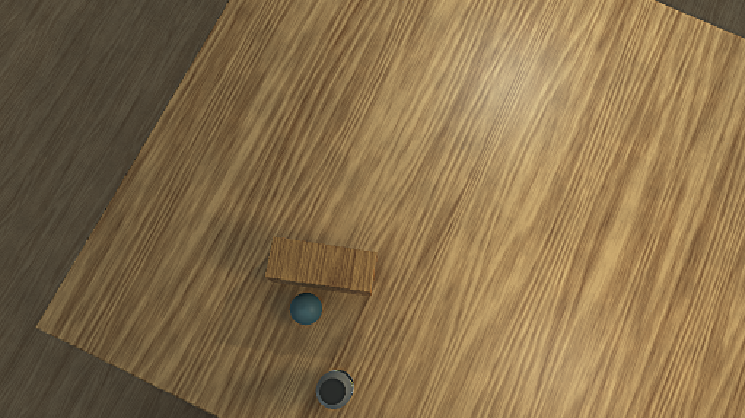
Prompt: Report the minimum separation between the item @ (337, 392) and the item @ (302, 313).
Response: 6.6 cm

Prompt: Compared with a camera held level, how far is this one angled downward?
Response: 78°

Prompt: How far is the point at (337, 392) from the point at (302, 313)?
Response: 12.7 cm

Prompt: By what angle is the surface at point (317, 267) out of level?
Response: 0°

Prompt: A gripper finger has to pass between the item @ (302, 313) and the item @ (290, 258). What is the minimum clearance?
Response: 0.9 cm

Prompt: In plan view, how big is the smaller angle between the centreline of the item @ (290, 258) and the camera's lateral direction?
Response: 9°

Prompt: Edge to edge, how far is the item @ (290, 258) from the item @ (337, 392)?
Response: 10.2 cm

